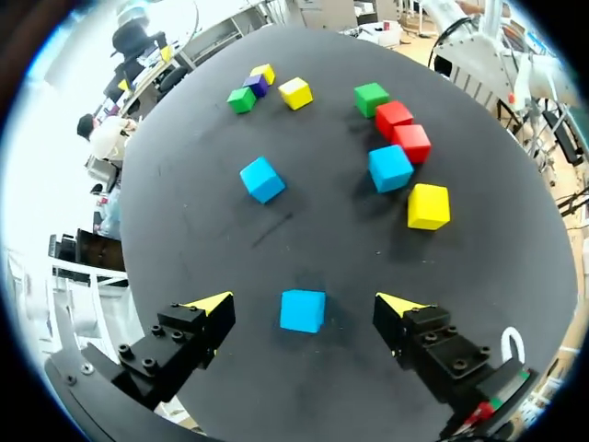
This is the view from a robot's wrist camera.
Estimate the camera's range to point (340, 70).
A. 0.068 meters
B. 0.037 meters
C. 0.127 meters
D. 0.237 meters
D.
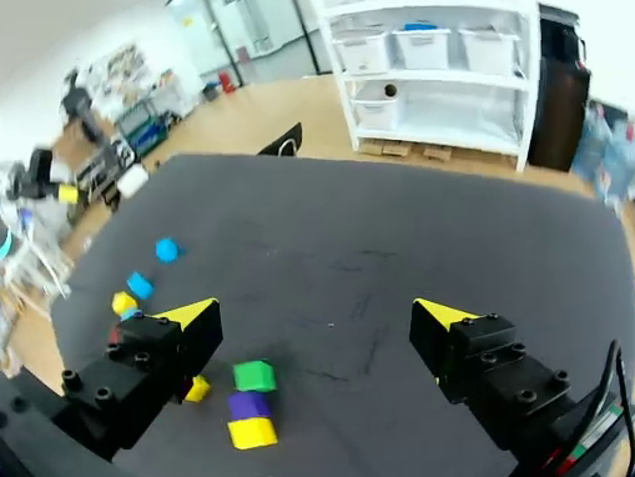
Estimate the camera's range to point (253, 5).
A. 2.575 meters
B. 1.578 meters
A.
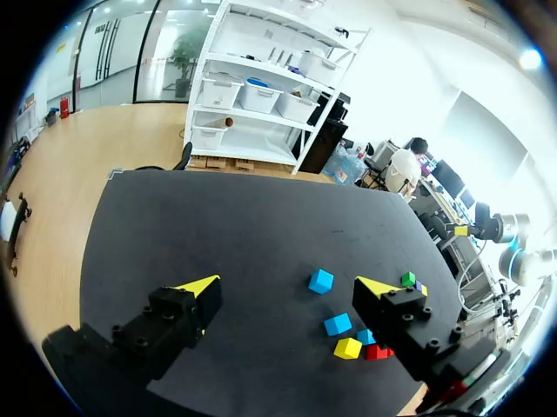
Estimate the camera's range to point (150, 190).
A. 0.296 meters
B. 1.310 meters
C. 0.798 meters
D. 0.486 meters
A.
